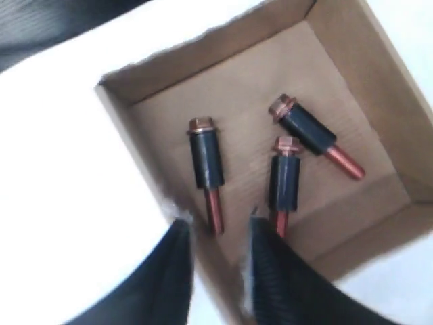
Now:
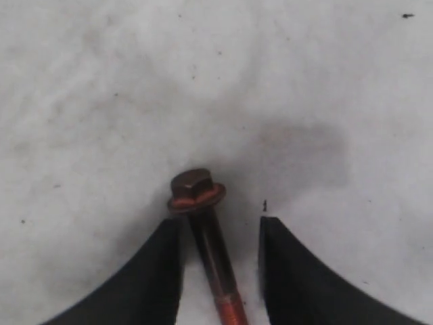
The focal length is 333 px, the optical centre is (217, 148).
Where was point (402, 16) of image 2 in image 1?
out of view
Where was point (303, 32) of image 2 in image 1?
out of view
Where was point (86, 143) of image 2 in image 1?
out of view
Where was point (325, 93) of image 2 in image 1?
out of view
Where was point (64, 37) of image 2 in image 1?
out of view
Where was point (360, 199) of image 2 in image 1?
out of view
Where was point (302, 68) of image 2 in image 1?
out of view
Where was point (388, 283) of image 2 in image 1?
out of view
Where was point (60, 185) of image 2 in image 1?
out of view
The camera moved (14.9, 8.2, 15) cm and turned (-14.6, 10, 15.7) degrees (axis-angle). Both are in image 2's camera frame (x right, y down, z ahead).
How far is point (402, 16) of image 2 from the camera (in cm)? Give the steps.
In image 1: out of view, so can't triangulate
Depth by eye ≈ 12.7 cm
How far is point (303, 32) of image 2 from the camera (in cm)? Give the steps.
In image 1: out of view, so can't triangulate
Depth by eye ≈ 11.8 cm
